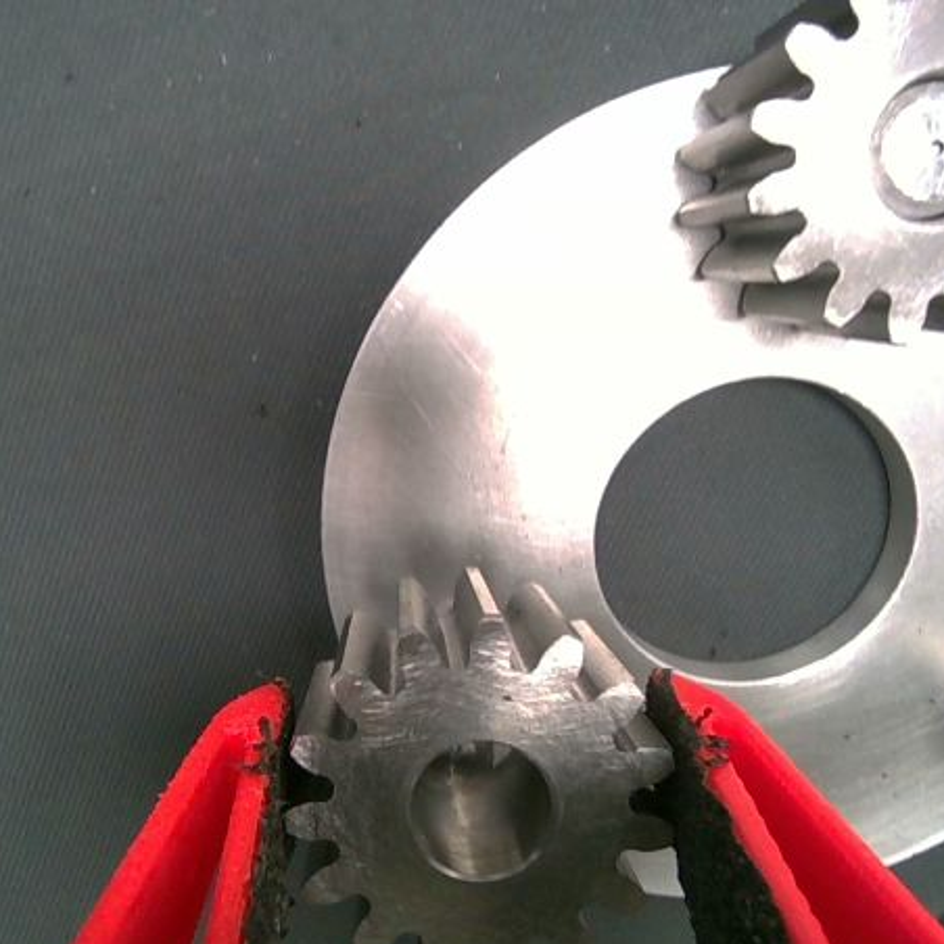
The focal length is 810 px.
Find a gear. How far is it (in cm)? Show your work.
Location: (481, 736)
Edges: (315, 773), (653, 782)
Size in pixels = √((653 - 315)² + (782 - 773)²) = 338 px
Real size ≈ 3.5 cm
Depth = focal length × real size / size in pixels = 810 × 3.5 / 338 = 8.4 cm
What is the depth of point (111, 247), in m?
0.124
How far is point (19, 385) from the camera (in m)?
0.129
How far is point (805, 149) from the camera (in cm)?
8.7
